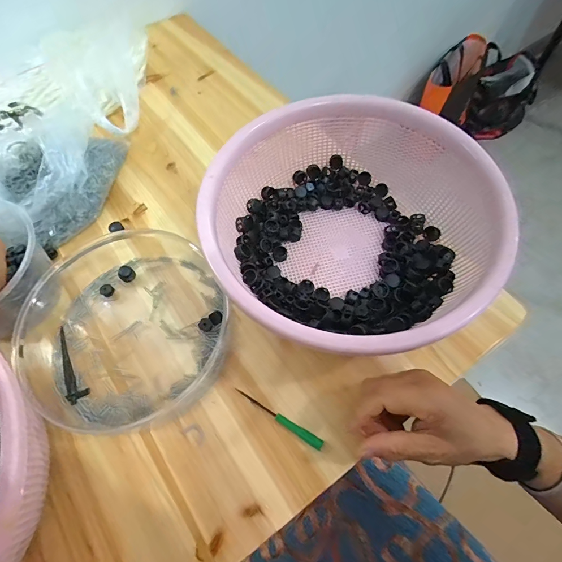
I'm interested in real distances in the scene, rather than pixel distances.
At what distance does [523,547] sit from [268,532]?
18.21 inches

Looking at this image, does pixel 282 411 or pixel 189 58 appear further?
pixel 189 58

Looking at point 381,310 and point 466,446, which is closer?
point 466,446

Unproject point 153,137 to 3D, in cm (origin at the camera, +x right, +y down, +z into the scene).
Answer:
(-18.9, -21.2, 51.0)

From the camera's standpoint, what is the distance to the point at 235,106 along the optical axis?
529 mm

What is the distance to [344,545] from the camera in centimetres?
51.1

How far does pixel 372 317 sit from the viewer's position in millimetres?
338

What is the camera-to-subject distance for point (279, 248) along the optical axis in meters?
0.398

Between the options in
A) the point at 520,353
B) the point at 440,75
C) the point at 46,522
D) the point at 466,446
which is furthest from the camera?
the point at 440,75

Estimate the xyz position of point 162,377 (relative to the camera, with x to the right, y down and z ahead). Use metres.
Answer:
(-0.121, 0.098, 0.351)

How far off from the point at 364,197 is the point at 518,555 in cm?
57.1

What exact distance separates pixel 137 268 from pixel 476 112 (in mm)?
1626

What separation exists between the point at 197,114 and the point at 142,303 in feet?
1.032

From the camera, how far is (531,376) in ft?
3.510

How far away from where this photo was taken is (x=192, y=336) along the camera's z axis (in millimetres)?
368

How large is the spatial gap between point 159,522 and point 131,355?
156mm

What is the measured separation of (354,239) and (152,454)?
1.023 feet

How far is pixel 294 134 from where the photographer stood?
39.9cm

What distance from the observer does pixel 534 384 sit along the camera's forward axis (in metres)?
1.058

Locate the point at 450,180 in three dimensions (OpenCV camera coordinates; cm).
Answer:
(17.8, -10.5, 36.1)

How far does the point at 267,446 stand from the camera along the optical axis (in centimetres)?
32.1

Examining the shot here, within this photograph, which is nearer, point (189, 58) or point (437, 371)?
point (437, 371)

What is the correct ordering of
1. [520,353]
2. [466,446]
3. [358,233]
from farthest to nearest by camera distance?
[520,353]
[358,233]
[466,446]
